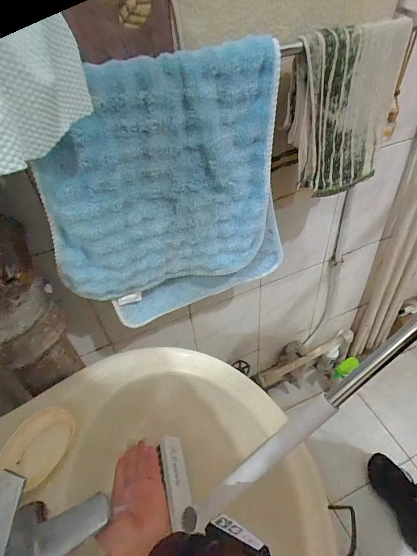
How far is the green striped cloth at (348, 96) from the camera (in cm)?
50.2
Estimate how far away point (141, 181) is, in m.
0.473
